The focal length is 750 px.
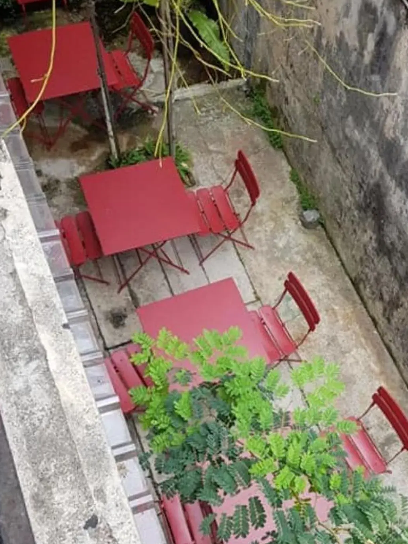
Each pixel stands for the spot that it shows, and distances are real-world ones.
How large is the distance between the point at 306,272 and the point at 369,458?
240cm

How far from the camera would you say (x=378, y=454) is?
22.0ft

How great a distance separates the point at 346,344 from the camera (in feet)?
25.4

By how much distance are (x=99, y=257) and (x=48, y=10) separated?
14.0 ft

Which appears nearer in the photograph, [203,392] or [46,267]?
[46,267]

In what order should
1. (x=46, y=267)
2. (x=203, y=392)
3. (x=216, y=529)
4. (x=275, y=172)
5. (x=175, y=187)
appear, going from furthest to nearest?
(x=275, y=172), (x=175, y=187), (x=216, y=529), (x=203, y=392), (x=46, y=267)

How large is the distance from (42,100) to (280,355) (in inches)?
160

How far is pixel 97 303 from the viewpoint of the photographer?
7907 mm

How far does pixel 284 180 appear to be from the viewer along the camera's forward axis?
352 inches

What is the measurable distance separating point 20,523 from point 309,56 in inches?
244

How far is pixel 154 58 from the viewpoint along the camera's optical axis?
9864mm

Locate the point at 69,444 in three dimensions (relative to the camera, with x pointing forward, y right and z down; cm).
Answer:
(345, -60, 78)

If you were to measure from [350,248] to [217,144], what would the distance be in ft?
7.32

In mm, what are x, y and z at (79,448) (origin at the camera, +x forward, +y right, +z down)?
(3449, -558, 799)

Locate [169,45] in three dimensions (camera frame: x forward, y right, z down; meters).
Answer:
(7.70, -0.34, -2.27)

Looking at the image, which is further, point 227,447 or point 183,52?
point 183,52

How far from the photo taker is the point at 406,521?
5.08 m

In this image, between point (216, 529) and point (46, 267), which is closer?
point (46, 267)

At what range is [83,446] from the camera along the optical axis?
136 inches

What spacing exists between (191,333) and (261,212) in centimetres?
246

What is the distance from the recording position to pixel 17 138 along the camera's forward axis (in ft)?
15.6

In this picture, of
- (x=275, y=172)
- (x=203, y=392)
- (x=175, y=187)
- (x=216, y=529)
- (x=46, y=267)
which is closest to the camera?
(x=46, y=267)

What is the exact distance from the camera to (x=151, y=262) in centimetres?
817
